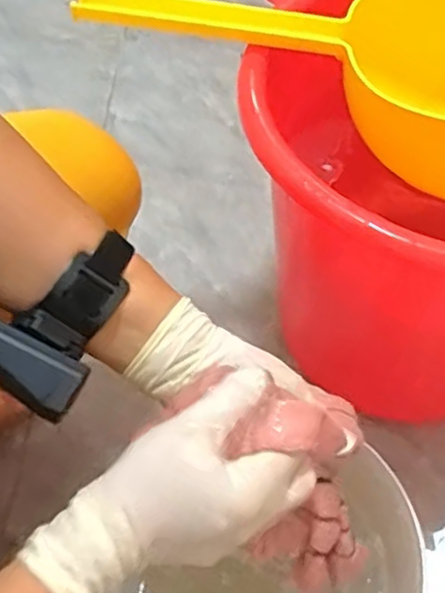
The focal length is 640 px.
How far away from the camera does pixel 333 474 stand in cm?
41.0

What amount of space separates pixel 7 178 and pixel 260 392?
7.07 inches

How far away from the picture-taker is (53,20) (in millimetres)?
1119

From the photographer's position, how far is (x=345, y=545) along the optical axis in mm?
443

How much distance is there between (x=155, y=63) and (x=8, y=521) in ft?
2.354

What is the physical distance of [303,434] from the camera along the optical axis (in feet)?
1.100

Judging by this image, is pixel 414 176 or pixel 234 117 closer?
pixel 414 176

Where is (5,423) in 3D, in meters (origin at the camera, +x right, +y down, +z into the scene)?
(-0.224, 0.131, 0.712)

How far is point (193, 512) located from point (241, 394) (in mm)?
61

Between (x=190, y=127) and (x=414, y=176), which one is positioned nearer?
(x=414, y=176)

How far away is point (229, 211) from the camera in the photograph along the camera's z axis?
2.808 feet

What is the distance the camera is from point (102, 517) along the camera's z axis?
0.311 meters

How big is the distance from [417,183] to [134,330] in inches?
11.97

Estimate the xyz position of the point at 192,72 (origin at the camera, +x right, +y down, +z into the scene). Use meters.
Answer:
(-0.048, -0.373, 1.052)

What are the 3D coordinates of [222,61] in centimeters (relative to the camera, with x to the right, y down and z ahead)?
(0.1, -39.8, 106.3)

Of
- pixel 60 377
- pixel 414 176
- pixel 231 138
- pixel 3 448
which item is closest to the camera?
pixel 60 377

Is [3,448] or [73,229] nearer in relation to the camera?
[73,229]

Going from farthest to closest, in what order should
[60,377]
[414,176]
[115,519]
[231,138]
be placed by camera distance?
[231,138] → [414,176] → [60,377] → [115,519]

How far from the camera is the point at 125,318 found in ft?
1.261

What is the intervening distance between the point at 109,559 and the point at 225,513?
2.19 inches

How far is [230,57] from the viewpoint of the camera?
106.2cm

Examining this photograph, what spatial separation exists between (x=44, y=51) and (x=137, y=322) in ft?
2.748

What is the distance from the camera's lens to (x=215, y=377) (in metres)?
0.358
